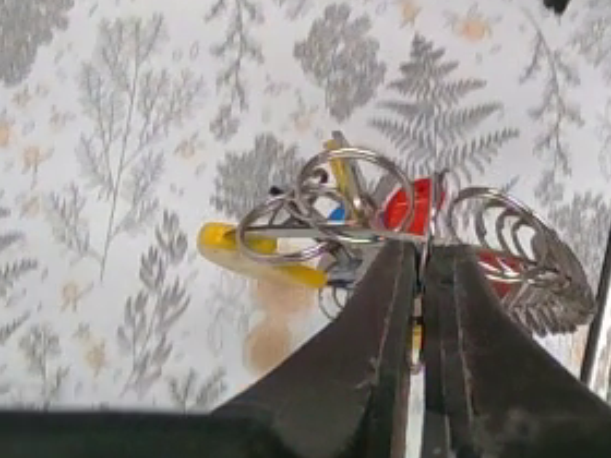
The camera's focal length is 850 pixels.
Question: In three-dimensional space, how far apart are the point at (474, 284) and the point at (223, 75)? (in cm) A rough figure will do.
Answer: 44

Question: In three-dimensional space, how far apart are the point at (190, 134) and the point at (199, 400)? (in cm) A rough figure will do.
Answer: 16

Question: In three-dimensional space, how far apart are the point at (374, 97) and the point at (585, 73)? (in cm) A rough figure will do.
Answer: 13

Question: When you look at this picture and think about how far things are from the camera, which would you say is nearer, the point at (474, 284) or the point at (585, 73)?
Answer: point at (474, 284)

Question: Depth to the point at (374, 97), please. (in cm) A rough figure will do.
Answer: 52

Question: how far away is the point at (190, 134) from the camera in this shot
(in cm) A rough figure will do.
Answer: 53

